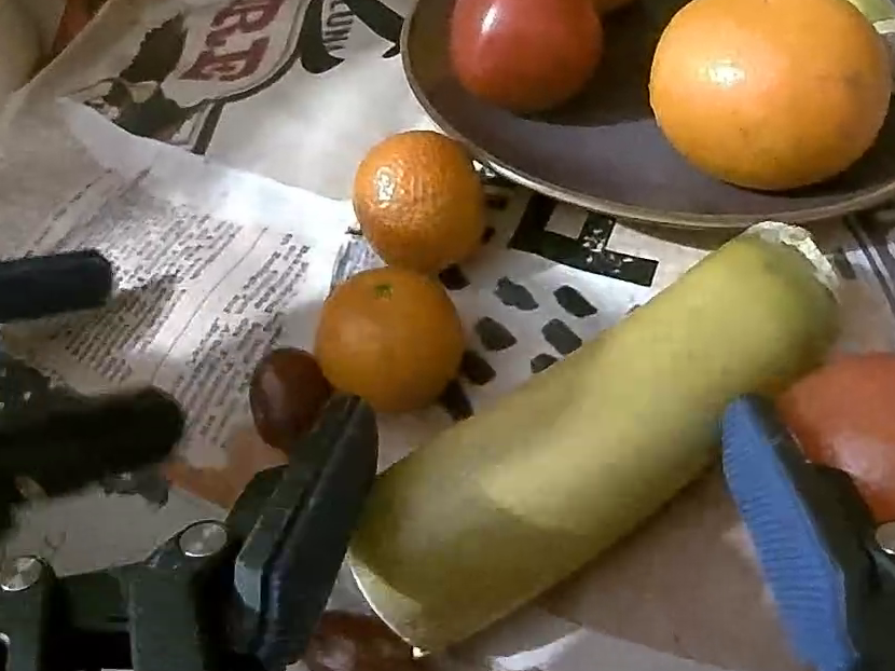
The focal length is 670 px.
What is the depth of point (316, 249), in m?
0.191
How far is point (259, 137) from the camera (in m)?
0.224
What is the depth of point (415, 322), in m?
0.143
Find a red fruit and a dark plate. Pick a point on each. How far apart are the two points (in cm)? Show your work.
Red fruit: pixel (525, 25), depth ≈ 17.8 cm
Dark plate: pixel (597, 151), depth ≈ 18.9 cm
Gap across the image ≈ 4.0 cm
Depth gap = 18.9 - 17.8 = 1.1 cm
Total distance = √(gap across the image² + depth gap²) = √(4.0² + 1.1²) = 4.1 cm
